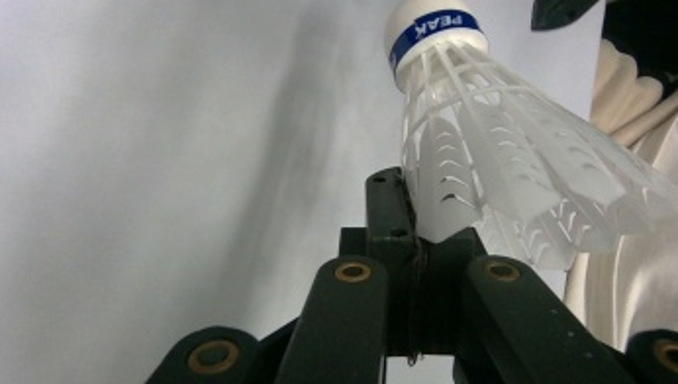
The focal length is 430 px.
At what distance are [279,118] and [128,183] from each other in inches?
2.42

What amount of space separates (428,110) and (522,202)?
2.8 cm

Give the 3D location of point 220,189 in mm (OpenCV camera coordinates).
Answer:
(-46, -1, 168)

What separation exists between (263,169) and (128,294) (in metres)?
0.07

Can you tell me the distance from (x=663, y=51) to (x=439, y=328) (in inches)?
15.36

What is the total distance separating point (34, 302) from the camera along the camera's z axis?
0.15m

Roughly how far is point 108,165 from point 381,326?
0.448ft

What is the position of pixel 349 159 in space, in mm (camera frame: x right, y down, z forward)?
(5, -14, 181)

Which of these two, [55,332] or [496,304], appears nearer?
[496,304]

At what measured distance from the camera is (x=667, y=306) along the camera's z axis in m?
0.23

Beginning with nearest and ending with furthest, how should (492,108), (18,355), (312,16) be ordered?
(492,108) → (18,355) → (312,16)

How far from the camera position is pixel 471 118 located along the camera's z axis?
86 millimetres

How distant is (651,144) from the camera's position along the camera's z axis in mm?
270

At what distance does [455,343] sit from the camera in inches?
3.24

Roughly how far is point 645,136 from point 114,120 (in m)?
0.31

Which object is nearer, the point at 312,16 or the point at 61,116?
the point at 61,116

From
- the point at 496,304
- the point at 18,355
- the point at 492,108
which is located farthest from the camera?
the point at 18,355

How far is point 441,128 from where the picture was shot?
3.52 inches

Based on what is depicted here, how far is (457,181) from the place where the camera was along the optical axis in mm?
85

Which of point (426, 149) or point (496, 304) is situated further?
point (426, 149)

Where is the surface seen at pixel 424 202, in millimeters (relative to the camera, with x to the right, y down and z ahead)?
(18, 2, 87)

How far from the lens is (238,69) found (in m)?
0.17

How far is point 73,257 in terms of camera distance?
153 millimetres
